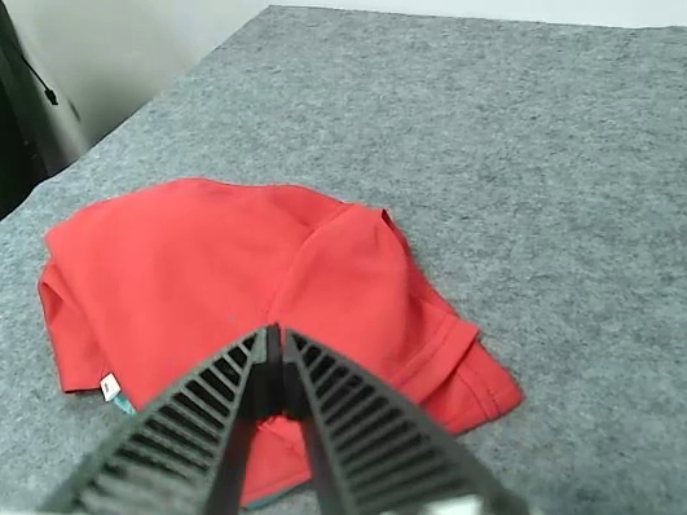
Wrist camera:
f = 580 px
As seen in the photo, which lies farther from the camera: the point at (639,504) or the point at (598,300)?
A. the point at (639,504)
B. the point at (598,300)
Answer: B. the point at (598,300)
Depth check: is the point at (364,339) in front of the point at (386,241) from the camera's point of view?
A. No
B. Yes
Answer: B. Yes
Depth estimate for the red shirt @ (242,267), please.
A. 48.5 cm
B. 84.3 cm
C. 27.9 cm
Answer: C. 27.9 cm
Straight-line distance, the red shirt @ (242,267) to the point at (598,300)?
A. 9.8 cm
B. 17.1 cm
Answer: B. 17.1 cm
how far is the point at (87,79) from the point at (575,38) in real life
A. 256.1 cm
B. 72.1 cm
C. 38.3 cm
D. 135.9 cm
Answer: B. 72.1 cm
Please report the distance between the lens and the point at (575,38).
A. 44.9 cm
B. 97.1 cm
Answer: A. 44.9 cm
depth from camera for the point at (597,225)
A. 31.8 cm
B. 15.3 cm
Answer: A. 31.8 cm
